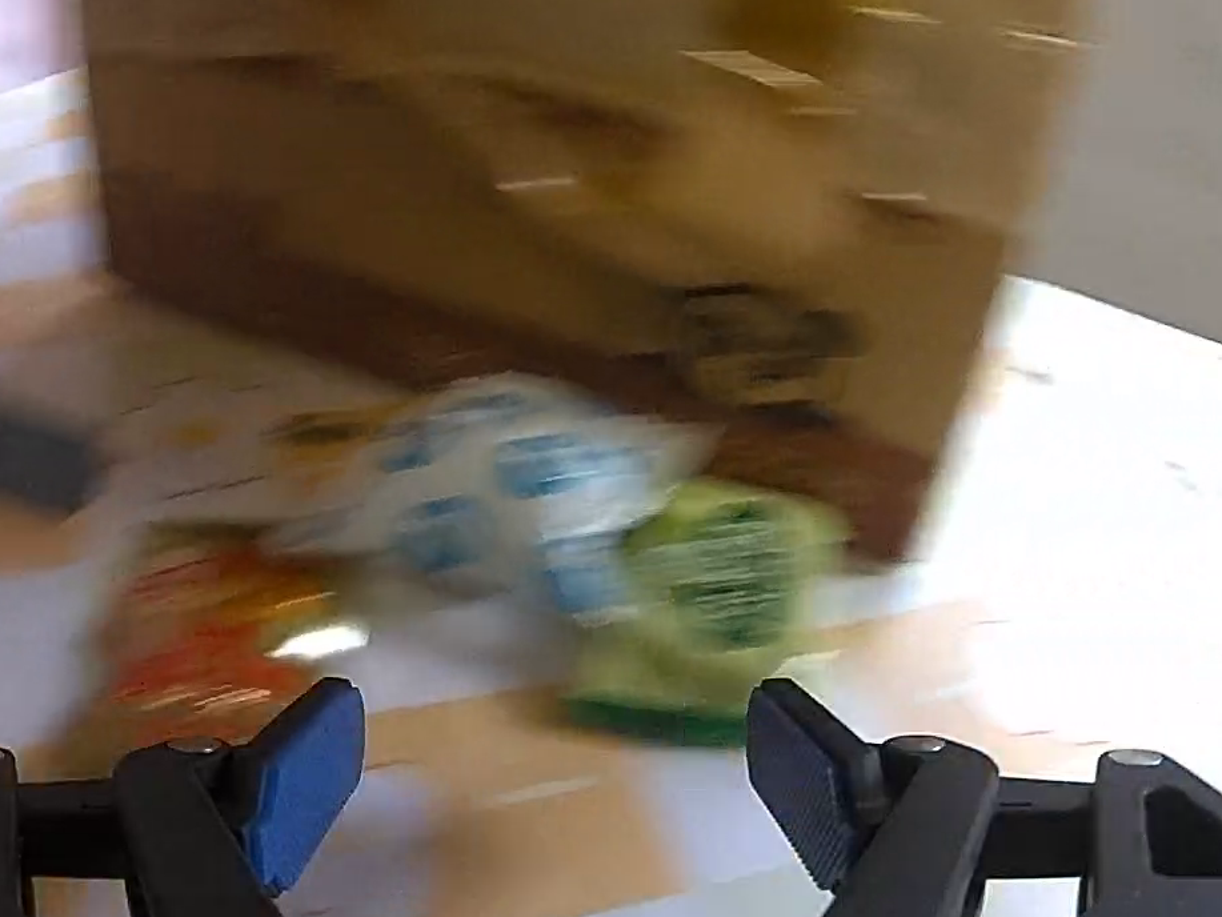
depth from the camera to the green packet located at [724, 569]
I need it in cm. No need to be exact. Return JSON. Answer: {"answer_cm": 20}
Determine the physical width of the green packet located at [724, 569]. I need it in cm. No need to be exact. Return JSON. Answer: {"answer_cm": 4}
